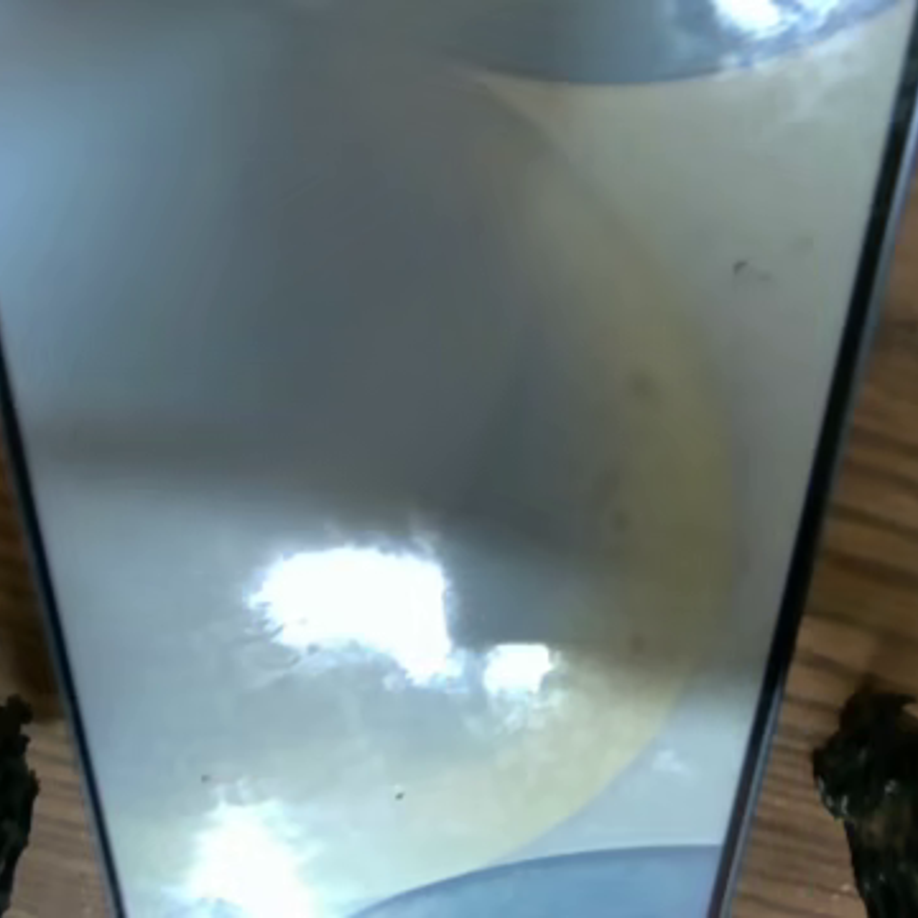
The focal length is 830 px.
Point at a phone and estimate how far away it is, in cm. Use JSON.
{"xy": [432, 256], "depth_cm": 7.3}
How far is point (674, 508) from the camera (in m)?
0.083
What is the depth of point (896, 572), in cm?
8.7
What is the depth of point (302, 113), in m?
0.069
